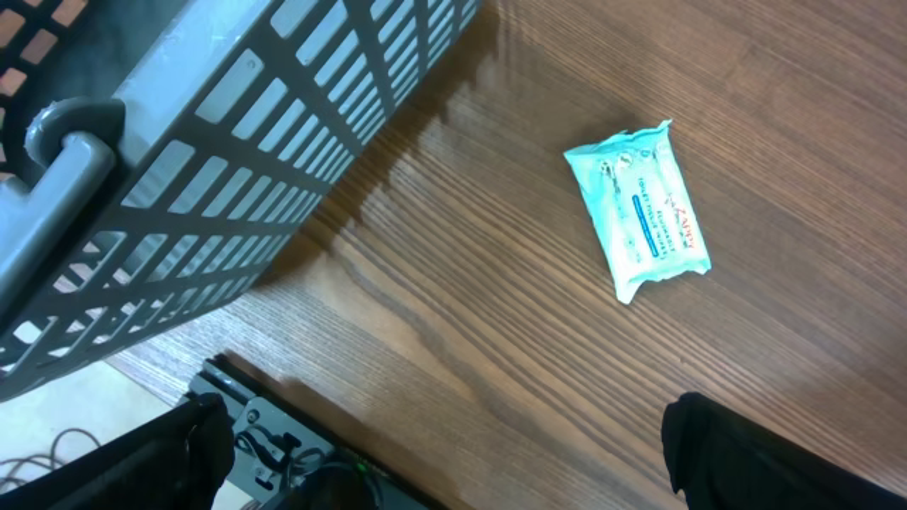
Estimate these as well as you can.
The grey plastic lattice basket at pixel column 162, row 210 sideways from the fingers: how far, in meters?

left: 0.101 m

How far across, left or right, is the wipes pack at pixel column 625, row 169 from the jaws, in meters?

right: 0.129 m

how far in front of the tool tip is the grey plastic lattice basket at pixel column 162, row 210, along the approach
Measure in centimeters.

7.8 cm

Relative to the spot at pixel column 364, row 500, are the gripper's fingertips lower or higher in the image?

higher

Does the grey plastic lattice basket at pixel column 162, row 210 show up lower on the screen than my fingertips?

no

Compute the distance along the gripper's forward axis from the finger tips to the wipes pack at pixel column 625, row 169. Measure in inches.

10.6 in

